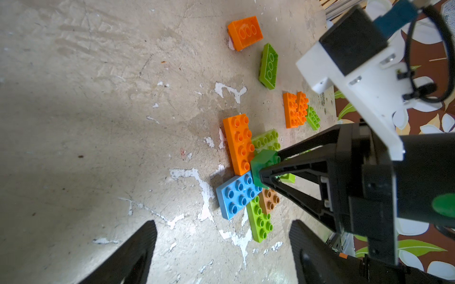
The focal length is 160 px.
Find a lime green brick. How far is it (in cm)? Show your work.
Position in the image: (269, 64)
Endpoints: (266, 87), (270, 45)
Apparent size = sqrt((270 - 266)^2 + (87 - 45)^2) = 42 px
True size ≈ 7.0 cm
Distance from the camera = focal length * true size / apparent size = 160 * 7.0 / 42 = 26.7 cm
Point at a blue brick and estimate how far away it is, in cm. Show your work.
Position in the image: (237, 191)
Endpoints: (227, 180), (245, 206)
Apparent size = sqrt((245 - 227)^2 + (206 - 180)^2) = 32 px
True size ≈ 3.5 cm
Distance from the camera = focal length * true size / apparent size = 160 * 3.5 / 32 = 17.5 cm
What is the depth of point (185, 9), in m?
0.17
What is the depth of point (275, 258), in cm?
24.9
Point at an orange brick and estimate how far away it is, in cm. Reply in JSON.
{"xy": [240, 145], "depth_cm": 18.3}
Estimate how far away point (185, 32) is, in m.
0.17
